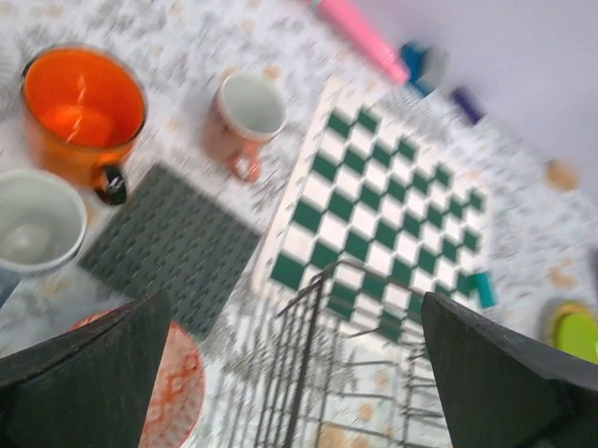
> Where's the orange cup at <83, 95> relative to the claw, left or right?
left
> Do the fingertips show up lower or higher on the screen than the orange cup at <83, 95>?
lower
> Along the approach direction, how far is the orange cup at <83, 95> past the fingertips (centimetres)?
~26.5 cm
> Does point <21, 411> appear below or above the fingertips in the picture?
below
